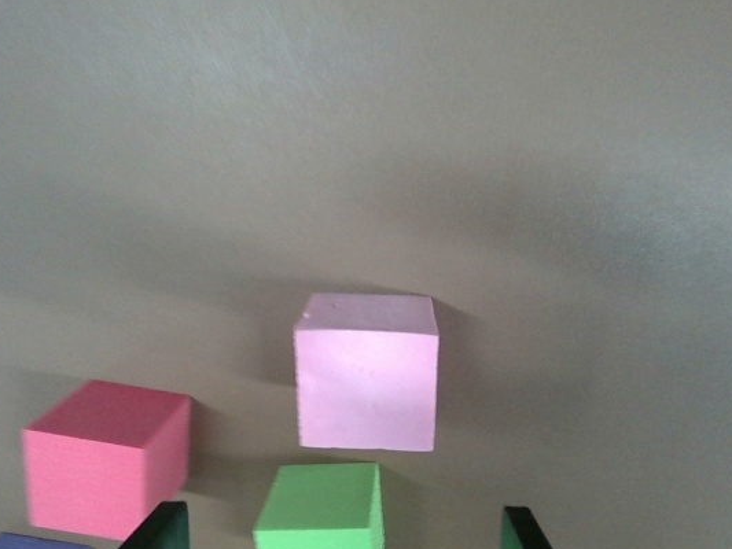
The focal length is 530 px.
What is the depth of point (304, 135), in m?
0.26
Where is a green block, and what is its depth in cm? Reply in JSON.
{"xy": [317, 534], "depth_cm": 27.3}
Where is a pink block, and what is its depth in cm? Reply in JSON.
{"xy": [107, 454], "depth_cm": 26.3}
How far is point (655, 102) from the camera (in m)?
0.25
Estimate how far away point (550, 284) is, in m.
0.28
